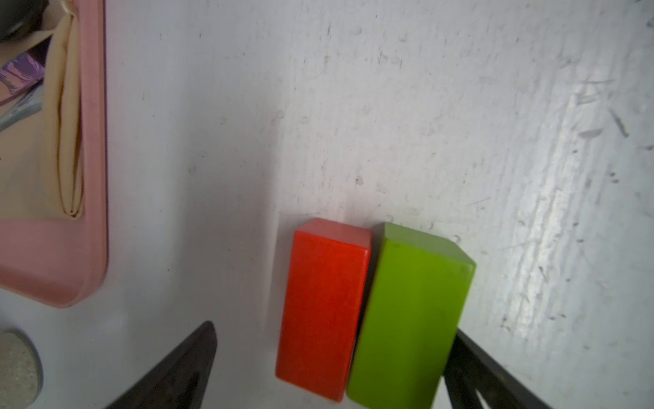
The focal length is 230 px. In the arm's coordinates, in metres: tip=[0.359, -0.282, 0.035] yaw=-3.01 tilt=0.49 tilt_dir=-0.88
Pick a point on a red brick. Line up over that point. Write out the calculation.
Red brick: at (324, 308)
Going straight down, the gripper lands at: (325, 329)
Error right in the image ≈ 0.002 m
Error up in the image ≈ 0.013 m
Image right, in the arm's axes = (cos(yaw), sin(yaw)) = (cos(-3.01), sin(-3.01)) = (-0.991, -0.131)
Image up, in the arm's axes = (-sin(yaw), cos(yaw)) = (0.131, -0.991)
Move = error right * image right + error up * image up = 0.002 * (-0.991, -0.131) + 0.013 * (0.131, -0.991) = (0.000, -0.013) m
New position = tip + move = (0.359, -0.282) + (0.000, -0.013) = (0.359, -0.295) m
Length of the move = sqrt(0.000^2 + (-0.013)^2) = 0.013 m
Lined up before the move (within 0.02 m)? 0.013 < 0.02, so yes
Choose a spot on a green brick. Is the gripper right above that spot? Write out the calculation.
Green brick: at (410, 318)
Going straight down, the gripper lands at: (325, 329)
Error right in the image ≈ 0.032 m
Error up in the image ≈ 0.014 m
Image right, in the arm's axes = (cos(yaw), sin(yaw)) = (cos(-3.01), sin(-3.01)) = (-0.991, -0.131)
Image up, in the arm's axes = (-sin(yaw), cos(yaw)) = (0.131, -0.991)
Move = error right * image right + error up * image up = 0.032 * (-0.991, -0.131) + 0.014 * (0.131, -0.991) = (-0.030, -0.018) m
New position = tip + move = (0.359, -0.282) + (-0.030, -0.018) = (0.329, -0.300) m
Length of the move = sqrt((-0.030)^2 + (-0.018)^2) = 0.035 m
Lined up (within 0.02 m)? 0.035 >= 0.02, so no
